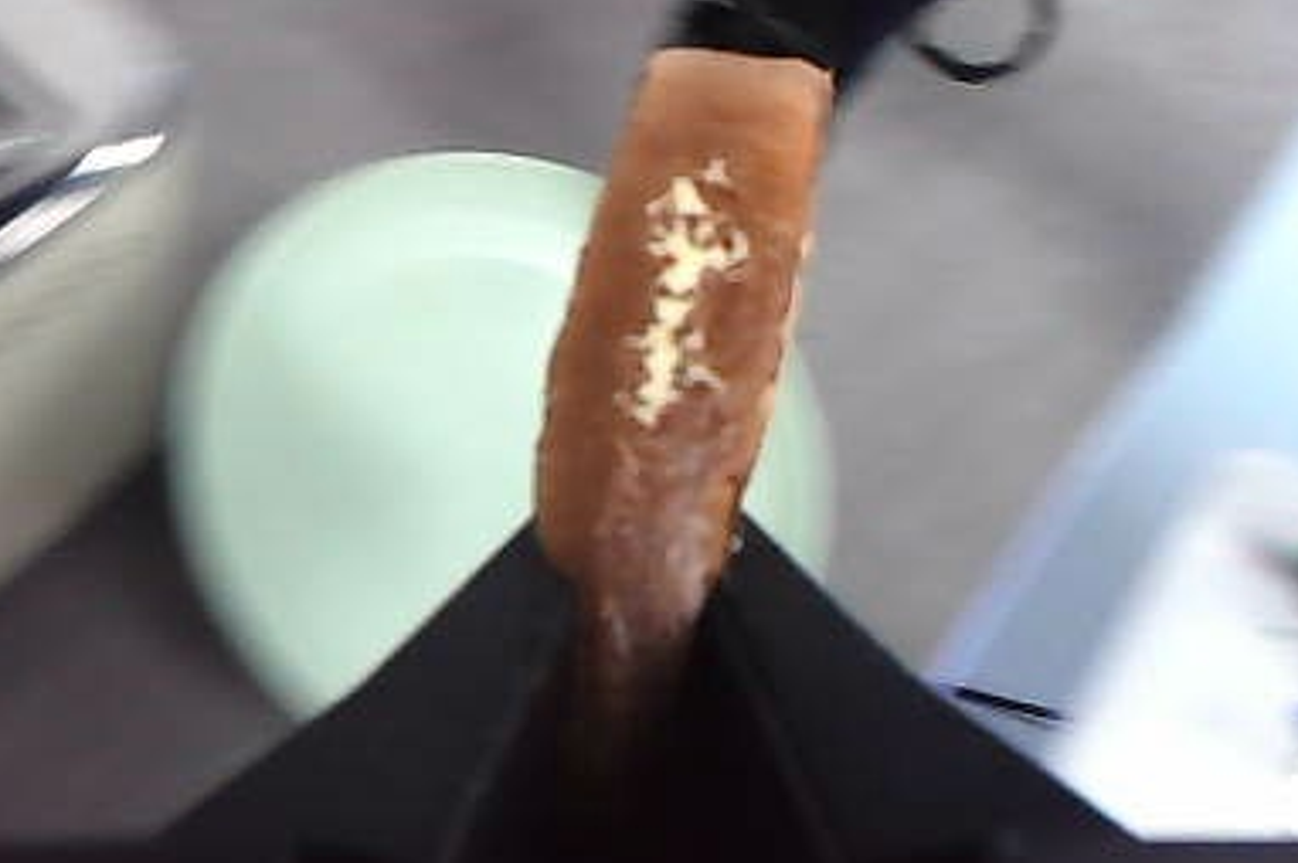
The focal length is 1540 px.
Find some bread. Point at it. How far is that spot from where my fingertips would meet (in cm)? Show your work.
Where the fingertips would meet: at (635, 545), depth ≈ 13.3 cm
Bread: at (667, 351), depth ≈ 10.7 cm
Forward = object depth − fingertip depth = 10.7 − 13.3 = -2.6 cm
Right of the fingertips ≈ 0.2 cm
Down from the fingertips ≈ -1.9 cm
Distance = √(forward² + right² + down²) = √((-2.6)² + 0.2² + (-1.9)²) = 3.2 cm
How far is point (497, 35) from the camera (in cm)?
75.1
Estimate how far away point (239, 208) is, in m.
0.656
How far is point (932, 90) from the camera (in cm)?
78.2
